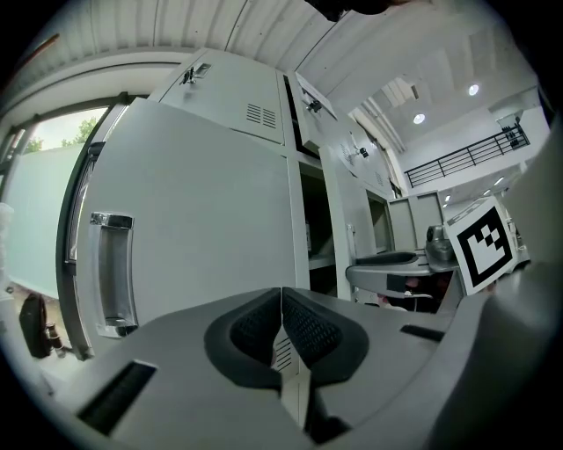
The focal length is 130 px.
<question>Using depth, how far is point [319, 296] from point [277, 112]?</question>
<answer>14.8 in</answer>
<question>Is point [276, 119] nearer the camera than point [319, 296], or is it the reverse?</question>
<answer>point [319, 296]</answer>
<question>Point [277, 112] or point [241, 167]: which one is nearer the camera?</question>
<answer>point [241, 167]</answer>
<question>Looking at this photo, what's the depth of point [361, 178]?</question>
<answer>16.0 in</answer>
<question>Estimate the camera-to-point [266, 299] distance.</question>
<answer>3.5 in</answer>
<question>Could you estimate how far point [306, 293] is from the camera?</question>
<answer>3.7 in</answer>
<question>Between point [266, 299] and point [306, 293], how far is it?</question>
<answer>1.2 in</answer>
